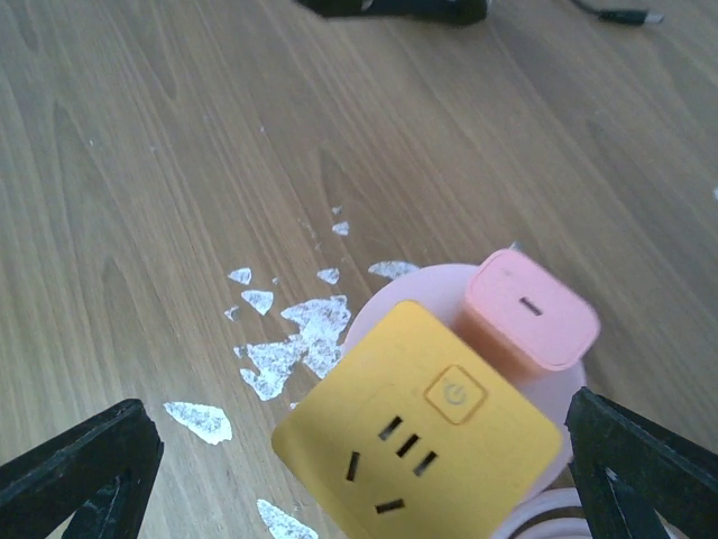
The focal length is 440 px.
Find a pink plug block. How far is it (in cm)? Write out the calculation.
Pixel: (532, 328)
Edge pixels: (470, 280), (576, 363)
Size in the image = sqrt((576 - 470)**2 + (363 - 280)**2) = 135 px
Real size ~ 4.2 cm
Distance from the camera = focal length * real size / size in the image = 440 * 4.2 / 135 = 13.7 cm
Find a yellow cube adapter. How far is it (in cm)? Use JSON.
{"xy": [415, 444], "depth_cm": 11.7}
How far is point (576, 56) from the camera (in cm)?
26.6
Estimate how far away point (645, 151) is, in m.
0.24
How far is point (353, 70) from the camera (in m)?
0.28
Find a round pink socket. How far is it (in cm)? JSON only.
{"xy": [438, 286], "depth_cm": 19.0}
